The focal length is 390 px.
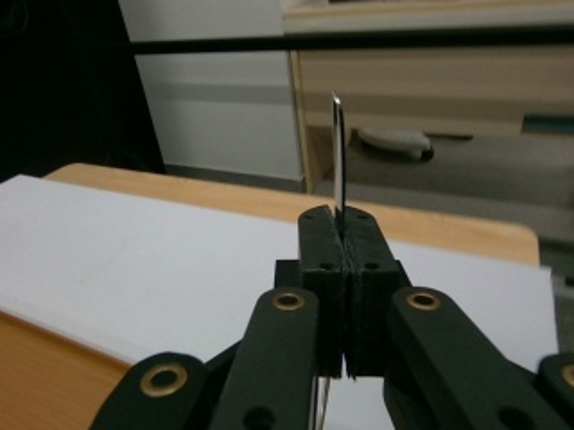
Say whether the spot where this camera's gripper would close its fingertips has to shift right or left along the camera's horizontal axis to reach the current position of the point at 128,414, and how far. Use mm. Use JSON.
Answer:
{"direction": "left", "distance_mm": 33}

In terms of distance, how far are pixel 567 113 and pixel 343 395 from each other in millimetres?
1243

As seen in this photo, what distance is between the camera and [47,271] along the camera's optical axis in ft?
1.450

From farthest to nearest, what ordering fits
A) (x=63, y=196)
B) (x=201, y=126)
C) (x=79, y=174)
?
(x=201, y=126), (x=79, y=174), (x=63, y=196)

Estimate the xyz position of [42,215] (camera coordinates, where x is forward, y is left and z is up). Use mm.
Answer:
(556, 345, -1)

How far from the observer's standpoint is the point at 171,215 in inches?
20.20

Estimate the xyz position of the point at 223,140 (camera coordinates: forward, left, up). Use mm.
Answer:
(1749, 283, 333)

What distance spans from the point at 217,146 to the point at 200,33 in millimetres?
474

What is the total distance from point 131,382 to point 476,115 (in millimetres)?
1405

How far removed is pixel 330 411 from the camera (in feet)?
0.867

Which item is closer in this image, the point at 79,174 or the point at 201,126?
the point at 79,174

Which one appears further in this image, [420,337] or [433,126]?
[433,126]

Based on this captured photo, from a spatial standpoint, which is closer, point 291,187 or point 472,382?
point 472,382

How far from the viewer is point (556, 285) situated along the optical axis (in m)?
1.104

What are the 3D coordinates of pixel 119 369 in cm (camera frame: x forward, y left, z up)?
(30.8, 13.2, -12.2)

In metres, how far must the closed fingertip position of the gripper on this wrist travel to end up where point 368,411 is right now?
0.199

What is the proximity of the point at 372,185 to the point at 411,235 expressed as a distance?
1319mm

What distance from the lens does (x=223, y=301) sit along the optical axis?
1.203ft

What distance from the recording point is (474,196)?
156.0 cm

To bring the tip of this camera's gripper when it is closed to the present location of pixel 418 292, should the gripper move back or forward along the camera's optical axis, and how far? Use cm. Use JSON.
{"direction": "back", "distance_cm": 4.0}

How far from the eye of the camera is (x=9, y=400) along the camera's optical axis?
0.301 m

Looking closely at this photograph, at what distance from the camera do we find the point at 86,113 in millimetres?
1481

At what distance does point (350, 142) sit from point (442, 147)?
1.573 feet

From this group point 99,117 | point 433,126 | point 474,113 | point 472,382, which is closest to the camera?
point 472,382

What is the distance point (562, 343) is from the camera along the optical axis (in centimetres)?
96.1

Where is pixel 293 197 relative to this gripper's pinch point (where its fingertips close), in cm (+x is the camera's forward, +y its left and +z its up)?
(43.5, 0.3, 3.2)

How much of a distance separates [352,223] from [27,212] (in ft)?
2.013
